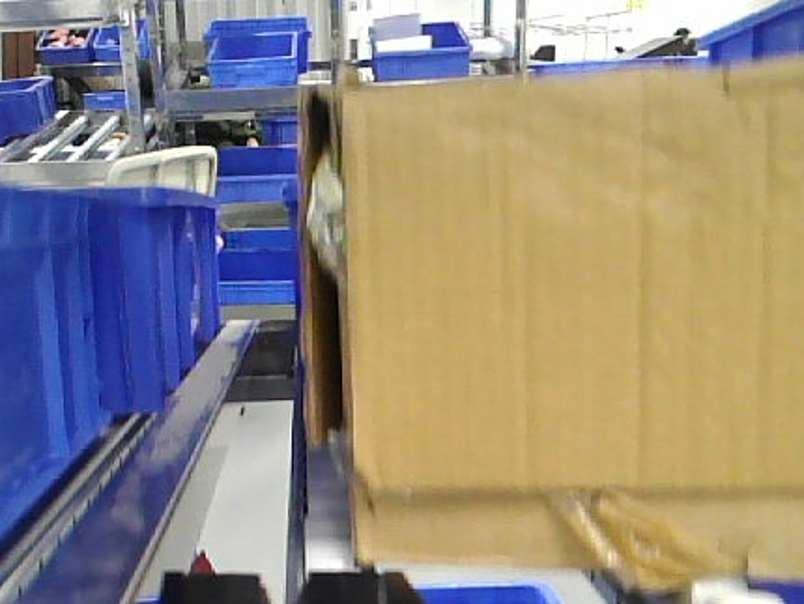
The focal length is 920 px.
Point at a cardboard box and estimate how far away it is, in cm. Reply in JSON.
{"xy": [608, 287], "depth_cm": 33.5}
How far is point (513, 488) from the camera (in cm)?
35.3
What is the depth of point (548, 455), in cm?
34.8
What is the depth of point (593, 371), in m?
0.341
